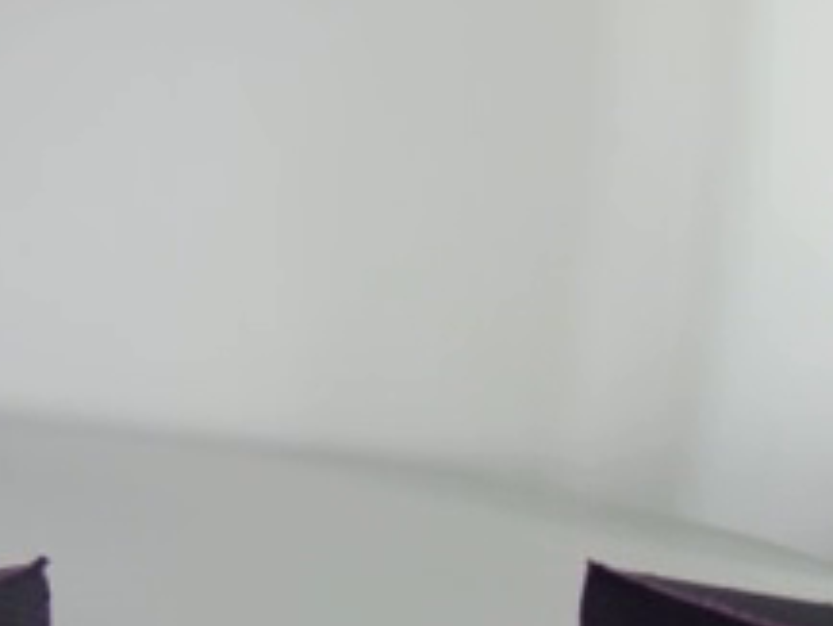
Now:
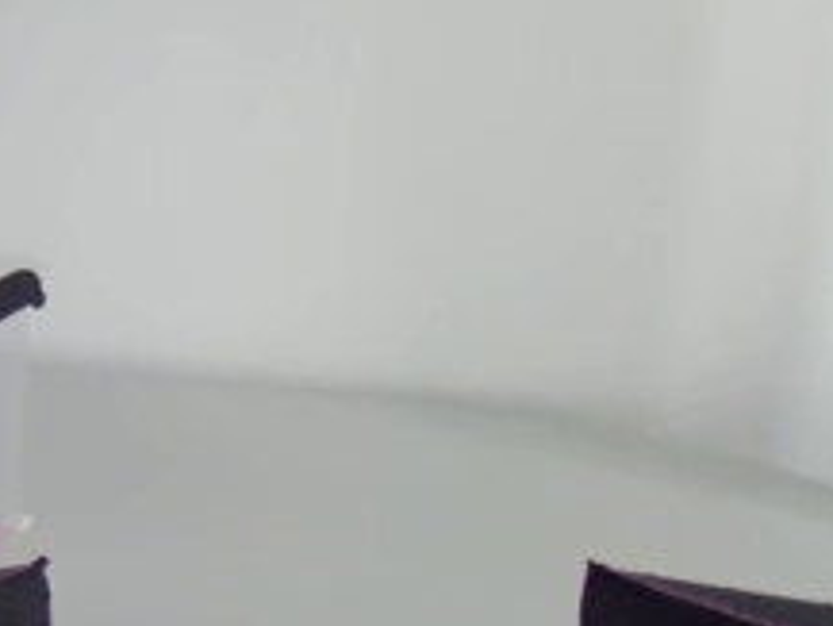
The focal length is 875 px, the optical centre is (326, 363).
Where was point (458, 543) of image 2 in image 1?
[362, 564]
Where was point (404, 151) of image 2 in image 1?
[315, 209]
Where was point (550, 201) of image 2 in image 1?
[454, 259]
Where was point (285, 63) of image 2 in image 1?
[206, 122]
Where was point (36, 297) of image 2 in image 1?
out of view
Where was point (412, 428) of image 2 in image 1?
[318, 474]
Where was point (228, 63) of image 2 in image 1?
[153, 121]
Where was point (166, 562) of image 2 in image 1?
[73, 569]
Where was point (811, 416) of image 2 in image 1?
[715, 471]
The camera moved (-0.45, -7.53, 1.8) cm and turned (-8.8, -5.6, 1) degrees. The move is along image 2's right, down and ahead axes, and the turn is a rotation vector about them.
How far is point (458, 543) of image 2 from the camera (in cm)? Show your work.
Match in image 1: (362, 564)
Lens distortion: small
Without the rotation = (362, 564) rotated by (8.8, 5.6, -1) degrees = (449, 426)
Shift in y = 426 − 543 = -117 px
Pixels from centre = 426 − 363 = 63 px
Depth = (focal length × move down − pixels from centre × move ahead) / shift = (875 × (-7.53) − 63 × 1.8) / (-117) = (-6588.75 − 113.4) / (-117) = -6702.15 / (-117) = 57.3 cm
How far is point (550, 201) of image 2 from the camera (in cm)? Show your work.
Match in image 1: (454, 259)
Lens distortion: too large to triangulate
Depth by eye ≈ 73.2 cm
